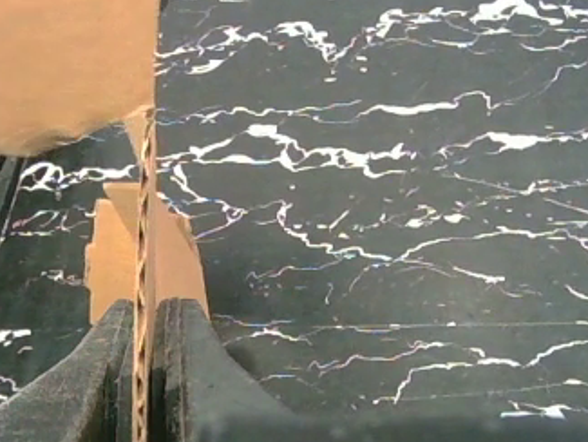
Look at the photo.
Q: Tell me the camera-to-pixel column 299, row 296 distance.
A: 16.5 inches
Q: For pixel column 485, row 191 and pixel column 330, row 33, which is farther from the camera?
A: Pixel column 330, row 33
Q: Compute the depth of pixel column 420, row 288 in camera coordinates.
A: 16.1 inches
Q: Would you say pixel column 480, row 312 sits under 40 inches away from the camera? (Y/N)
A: Y
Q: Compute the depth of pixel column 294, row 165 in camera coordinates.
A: 18.8 inches
